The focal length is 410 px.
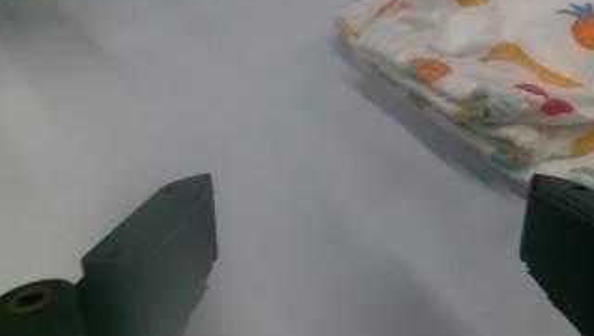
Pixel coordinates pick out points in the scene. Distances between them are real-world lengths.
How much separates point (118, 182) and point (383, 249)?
118 millimetres

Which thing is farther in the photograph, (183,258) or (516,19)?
(516,19)

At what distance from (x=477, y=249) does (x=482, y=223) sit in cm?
1.2

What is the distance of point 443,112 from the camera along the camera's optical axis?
6.74 inches

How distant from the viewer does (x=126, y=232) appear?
2.94 inches

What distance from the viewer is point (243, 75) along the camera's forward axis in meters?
0.22

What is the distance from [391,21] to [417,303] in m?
0.13

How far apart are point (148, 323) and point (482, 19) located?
20.7 cm

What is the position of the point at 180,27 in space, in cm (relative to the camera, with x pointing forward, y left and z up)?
(25.0, 6.9, 8.5)

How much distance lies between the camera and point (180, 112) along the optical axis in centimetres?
20.7

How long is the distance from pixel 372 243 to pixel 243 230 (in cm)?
5.1

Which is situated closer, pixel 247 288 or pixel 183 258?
pixel 183 258

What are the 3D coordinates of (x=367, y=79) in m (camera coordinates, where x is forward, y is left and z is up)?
(0.208, -0.036, 0.046)

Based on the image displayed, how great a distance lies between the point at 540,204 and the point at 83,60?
9.56 inches

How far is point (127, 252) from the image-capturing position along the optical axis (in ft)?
0.22

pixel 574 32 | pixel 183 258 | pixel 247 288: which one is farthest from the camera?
pixel 574 32

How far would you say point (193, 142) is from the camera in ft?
0.64

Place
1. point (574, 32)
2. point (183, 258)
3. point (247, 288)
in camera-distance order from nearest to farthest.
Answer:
point (183, 258) → point (247, 288) → point (574, 32)

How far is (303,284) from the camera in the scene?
0.488ft

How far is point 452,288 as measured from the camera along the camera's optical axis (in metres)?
0.14

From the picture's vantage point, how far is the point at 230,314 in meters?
0.15

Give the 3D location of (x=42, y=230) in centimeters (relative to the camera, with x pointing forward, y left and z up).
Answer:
(17.5, 10.4, -2.6)

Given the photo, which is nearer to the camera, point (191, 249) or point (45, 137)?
point (191, 249)
